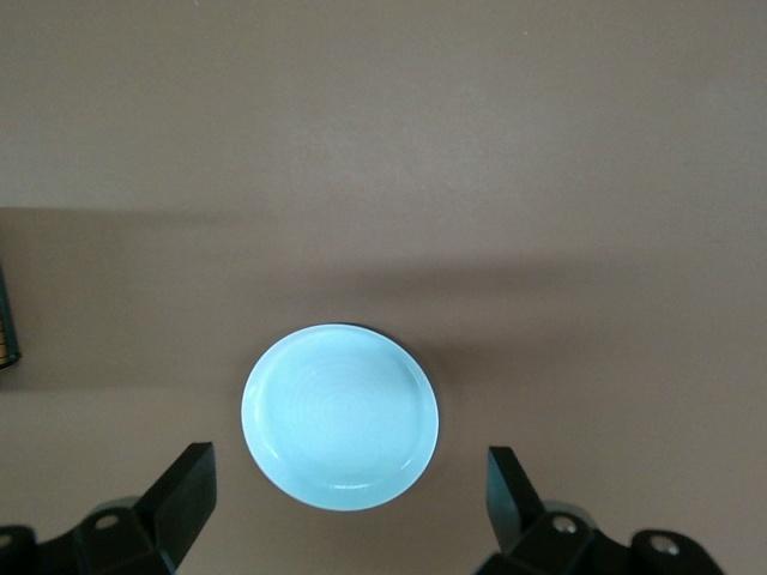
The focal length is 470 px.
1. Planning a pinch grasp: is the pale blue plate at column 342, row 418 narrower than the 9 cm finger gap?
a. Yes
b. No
b. No
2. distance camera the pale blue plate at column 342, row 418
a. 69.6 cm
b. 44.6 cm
b. 44.6 cm
